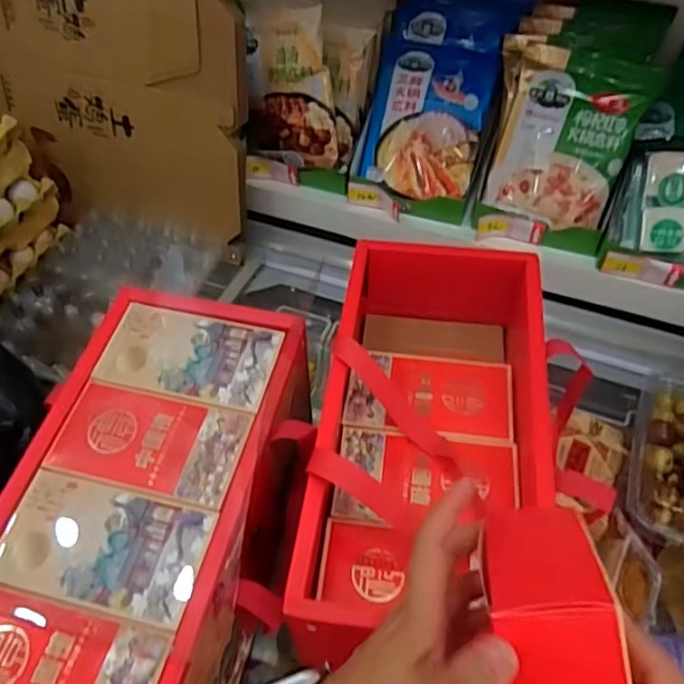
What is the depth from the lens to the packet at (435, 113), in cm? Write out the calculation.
Edges: (447, 45), (404, 209)
Real span parallel to the image plane ≈ 24.7 cm
Span in the image = sqrt((447 - 404)^2 + (209 - 45)^2) = 170 px
Focal length ≈ 610 px
Depth = focal length * real span / span in the image = 610 * 24.7 / 170 = 88.6 cm
